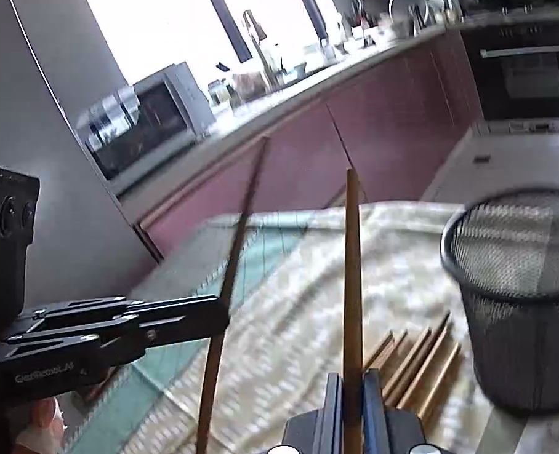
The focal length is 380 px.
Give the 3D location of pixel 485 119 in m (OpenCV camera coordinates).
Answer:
(1.313, -0.769, 2.175)

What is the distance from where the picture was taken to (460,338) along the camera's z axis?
9.01 inches

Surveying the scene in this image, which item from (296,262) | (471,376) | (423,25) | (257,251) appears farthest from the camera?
(423,25)

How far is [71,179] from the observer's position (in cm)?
61.9

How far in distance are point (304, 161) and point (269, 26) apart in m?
1.34

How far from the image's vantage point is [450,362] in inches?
8.47

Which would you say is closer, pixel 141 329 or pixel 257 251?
pixel 141 329

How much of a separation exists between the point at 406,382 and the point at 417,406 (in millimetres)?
21

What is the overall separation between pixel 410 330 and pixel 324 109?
1074mm

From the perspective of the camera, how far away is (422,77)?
70.36 inches

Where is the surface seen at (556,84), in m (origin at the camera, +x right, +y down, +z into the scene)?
(1.579, -0.955, 1.710)

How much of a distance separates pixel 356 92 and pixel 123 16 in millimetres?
1091

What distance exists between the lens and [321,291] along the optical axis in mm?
350

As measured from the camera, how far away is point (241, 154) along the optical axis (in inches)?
38.88

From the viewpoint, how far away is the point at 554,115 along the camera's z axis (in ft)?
5.99

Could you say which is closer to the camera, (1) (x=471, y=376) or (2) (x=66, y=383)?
(2) (x=66, y=383)

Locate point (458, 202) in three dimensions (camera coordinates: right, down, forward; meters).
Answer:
(0.859, -0.144, 1.697)

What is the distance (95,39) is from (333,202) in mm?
1133

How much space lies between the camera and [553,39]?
155.8cm

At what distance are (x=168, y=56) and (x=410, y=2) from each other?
1453 mm

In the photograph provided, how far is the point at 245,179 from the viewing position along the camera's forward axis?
3.263 ft

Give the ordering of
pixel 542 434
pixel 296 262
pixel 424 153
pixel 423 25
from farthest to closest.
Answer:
pixel 423 25 → pixel 424 153 → pixel 296 262 → pixel 542 434

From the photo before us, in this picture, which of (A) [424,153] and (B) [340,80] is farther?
(A) [424,153]
